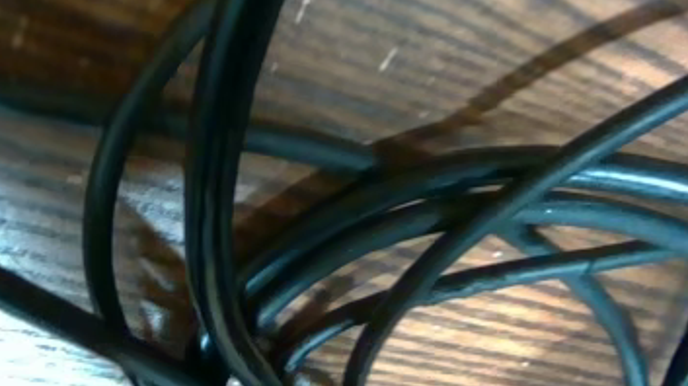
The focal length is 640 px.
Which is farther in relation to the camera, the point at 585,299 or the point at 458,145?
the point at 585,299

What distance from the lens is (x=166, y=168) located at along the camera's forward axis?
0.077 metres

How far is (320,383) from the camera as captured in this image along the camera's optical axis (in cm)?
10.5

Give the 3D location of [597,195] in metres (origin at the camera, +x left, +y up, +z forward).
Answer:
(-0.036, 0.000, 0.097)

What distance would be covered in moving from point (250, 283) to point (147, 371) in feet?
0.058

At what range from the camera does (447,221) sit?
0.088m

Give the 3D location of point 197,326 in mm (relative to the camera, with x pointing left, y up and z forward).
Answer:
(21, -19, 87)

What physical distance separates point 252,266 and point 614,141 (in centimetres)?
4.9

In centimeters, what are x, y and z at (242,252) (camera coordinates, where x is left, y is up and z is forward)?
(1.4, -0.8, 8.6)

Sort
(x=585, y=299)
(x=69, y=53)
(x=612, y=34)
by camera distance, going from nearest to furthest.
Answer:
(x=69, y=53) → (x=612, y=34) → (x=585, y=299)

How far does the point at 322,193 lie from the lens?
3.39 inches

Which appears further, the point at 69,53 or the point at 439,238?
the point at 439,238

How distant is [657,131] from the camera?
3.87 inches

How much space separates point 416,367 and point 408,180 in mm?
42

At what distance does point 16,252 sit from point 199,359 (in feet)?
0.094

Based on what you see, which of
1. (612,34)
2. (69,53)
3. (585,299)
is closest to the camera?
(69,53)

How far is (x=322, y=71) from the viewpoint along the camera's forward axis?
0.252 feet

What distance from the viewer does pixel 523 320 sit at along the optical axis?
11.3 centimetres

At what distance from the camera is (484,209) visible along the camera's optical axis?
87 millimetres

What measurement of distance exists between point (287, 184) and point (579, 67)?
4.1cm

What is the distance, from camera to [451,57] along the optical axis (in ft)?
0.267
